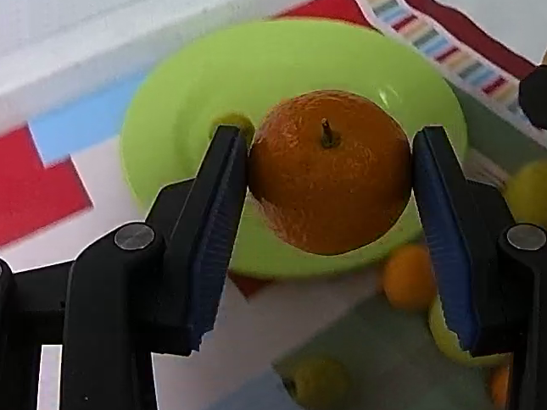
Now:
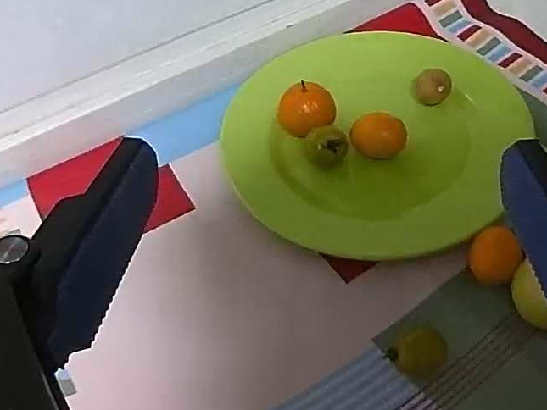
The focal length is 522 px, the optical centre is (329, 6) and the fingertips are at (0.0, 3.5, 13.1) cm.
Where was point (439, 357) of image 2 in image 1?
[345, 390]
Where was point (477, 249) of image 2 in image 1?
[393, 270]
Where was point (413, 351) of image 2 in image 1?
[314, 381]
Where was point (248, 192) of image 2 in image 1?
[145, 192]
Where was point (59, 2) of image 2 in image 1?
out of view
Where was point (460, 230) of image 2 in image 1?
[374, 247]
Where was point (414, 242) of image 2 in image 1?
[321, 257]
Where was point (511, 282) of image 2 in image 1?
[429, 309]
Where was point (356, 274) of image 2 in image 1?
[257, 291]
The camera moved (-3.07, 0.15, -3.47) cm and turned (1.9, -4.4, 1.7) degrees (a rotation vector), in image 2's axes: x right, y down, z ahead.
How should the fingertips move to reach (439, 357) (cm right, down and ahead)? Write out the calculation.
Same point in image 1: (345, 390)
Lens distortion: too large to triangulate
Depth by eye: about 21.5 cm
Right of the camera: about 5.6 cm
Down from the camera: about 17.7 cm
Offset = (right, down, depth) - fingertips = (5.6, 17.7, 21.5) - (0.0, 3.5, 13.1) = (5.6, 14.2, 8.4) cm
Would the fingertips close on that exact spot? no
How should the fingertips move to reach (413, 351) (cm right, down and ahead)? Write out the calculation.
Same point in image 1: (314, 381)
Lens distortion: too large to triangulate
Depth by eye: about 21.5 cm
Right of the camera: about 4.2 cm
Down from the camera: about 17.1 cm
Offset = (right, down, depth) - fingertips = (4.2, 17.1, 21.5) - (0.0, 3.5, 13.1) = (4.2, 13.6, 8.4) cm
Would the fingertips close on that exact spot? no
